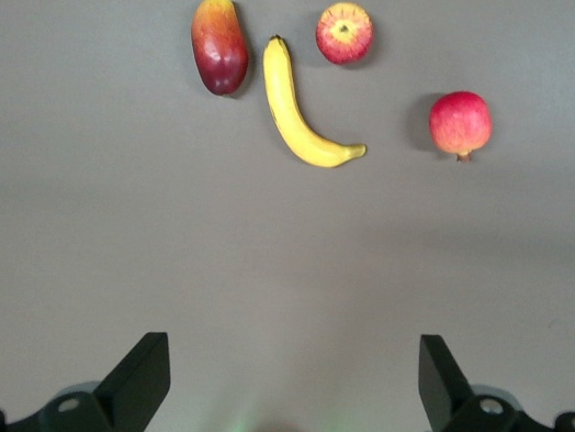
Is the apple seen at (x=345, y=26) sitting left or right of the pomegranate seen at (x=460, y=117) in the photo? Left.
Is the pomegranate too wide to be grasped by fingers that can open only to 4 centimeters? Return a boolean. True
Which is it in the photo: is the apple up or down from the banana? Up.
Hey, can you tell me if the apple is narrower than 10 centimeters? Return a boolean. True
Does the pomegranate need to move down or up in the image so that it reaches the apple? Up.
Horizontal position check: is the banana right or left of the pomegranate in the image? Left.
